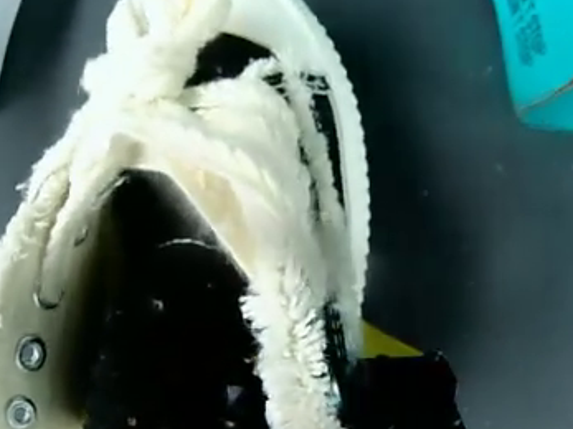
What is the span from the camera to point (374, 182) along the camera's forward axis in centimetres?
15.4

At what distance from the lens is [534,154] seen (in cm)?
14.4

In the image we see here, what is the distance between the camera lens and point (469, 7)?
0.484 feet

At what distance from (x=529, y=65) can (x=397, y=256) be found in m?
0.110

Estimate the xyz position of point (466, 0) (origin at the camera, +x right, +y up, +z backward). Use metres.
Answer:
(0.095, 0.118, -0.148)

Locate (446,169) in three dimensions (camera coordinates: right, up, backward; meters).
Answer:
(0.074, 0.021, -0.150)

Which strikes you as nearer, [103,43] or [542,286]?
[542,286]

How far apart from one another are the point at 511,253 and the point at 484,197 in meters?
0.032

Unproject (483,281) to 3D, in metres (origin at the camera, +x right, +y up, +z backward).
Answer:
(0.093, -0.033, -0.147)

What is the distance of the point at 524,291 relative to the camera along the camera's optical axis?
144 millimetres

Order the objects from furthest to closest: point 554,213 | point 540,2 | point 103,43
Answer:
1. point 103,43
2. point 554,213
3. point 540,2

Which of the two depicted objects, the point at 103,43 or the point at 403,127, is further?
the point at 103,43

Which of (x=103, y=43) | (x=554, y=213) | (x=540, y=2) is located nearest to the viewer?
(x=540, y=2)

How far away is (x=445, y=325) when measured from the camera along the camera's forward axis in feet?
0.490

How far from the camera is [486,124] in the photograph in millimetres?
147

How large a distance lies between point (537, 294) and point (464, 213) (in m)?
0.062

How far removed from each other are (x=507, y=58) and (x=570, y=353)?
0.171 metres

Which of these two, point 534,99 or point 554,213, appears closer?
point 534,99

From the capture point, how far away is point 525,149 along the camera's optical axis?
0.473 ft

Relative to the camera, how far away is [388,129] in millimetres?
153

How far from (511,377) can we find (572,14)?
178mm

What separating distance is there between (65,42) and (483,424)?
346mm

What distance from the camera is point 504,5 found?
0.133m
